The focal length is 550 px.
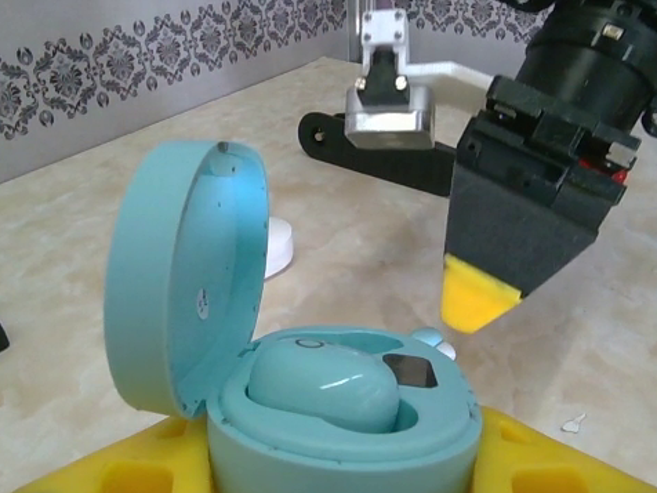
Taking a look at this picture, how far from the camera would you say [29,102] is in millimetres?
484

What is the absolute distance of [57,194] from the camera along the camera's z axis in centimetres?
46.3

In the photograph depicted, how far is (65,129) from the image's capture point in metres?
0.52

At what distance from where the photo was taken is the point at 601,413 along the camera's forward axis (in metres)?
0.26

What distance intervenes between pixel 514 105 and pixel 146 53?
463 millimetres

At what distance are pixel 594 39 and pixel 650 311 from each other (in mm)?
177

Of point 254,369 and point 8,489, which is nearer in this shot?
point 254,369

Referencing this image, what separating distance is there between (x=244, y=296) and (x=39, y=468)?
20.5 centimetres

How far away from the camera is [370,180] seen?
0.47 m

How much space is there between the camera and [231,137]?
551 millimetres

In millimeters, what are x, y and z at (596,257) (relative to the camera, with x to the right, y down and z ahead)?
(182, 7, 364)

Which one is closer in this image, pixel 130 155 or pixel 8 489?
pixel 8 489

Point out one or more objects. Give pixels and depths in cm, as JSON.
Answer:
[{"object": "pale blue charging case", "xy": [344, 461], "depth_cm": 6.2}]

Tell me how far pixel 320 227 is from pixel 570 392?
207 millimetres

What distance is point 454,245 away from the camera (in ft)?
0.71

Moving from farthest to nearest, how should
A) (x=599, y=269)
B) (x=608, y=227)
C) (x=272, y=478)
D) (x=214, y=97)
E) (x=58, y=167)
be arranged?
(x=214, y=97), (x=58, y=167), (x=608, y=227), (x=599, y=269), (x=272, y=478)

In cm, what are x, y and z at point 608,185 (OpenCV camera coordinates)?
(11.0, -2.4, 21.0)

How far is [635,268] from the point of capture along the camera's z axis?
1.156 feet
